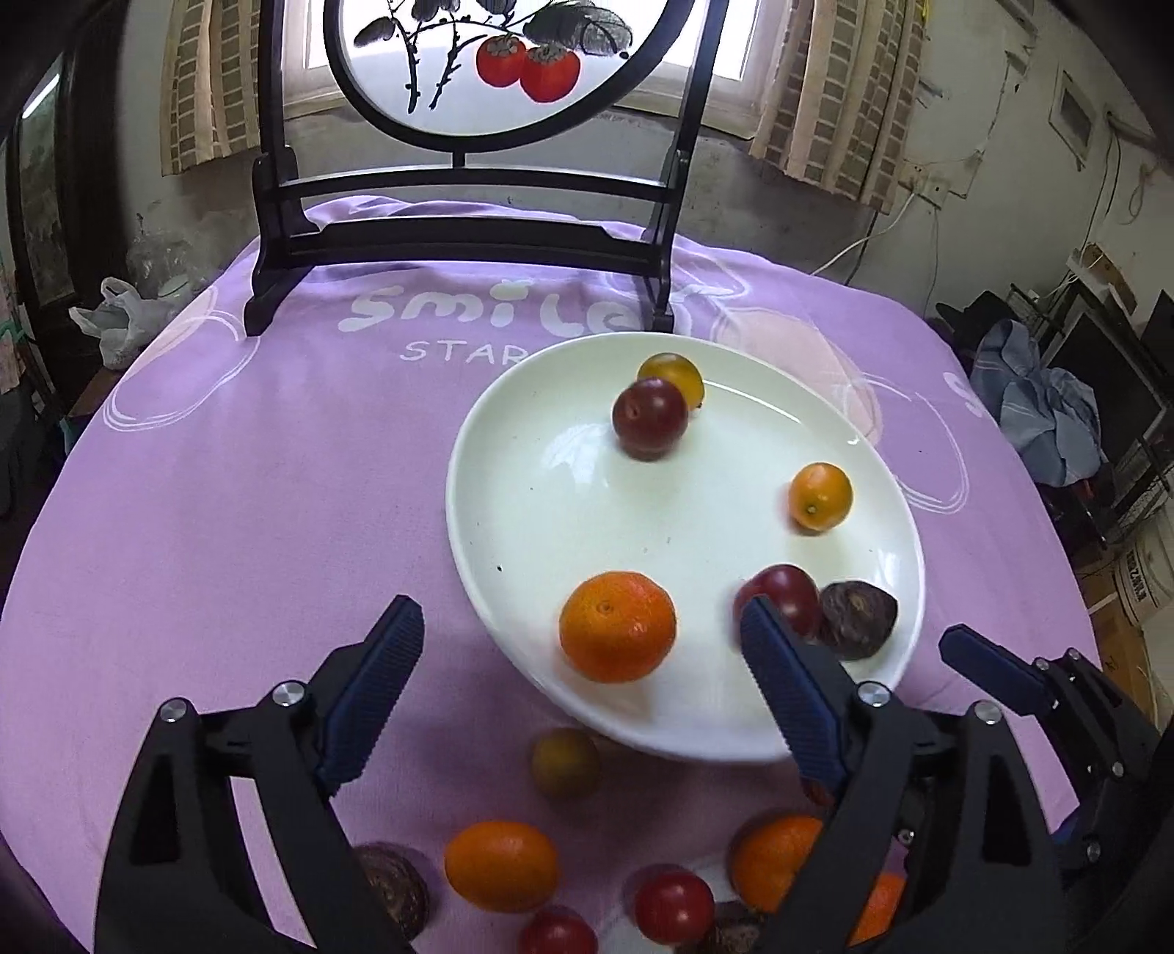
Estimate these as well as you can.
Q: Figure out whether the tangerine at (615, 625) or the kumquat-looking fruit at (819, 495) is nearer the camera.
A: the tangerine
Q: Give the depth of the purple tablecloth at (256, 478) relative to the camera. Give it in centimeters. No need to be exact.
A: 20 centimeters
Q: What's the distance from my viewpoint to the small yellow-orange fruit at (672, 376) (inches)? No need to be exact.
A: 10 inches
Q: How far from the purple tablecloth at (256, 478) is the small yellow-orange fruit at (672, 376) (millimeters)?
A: 246 millimeters
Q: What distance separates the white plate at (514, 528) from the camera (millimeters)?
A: 208 millimeters
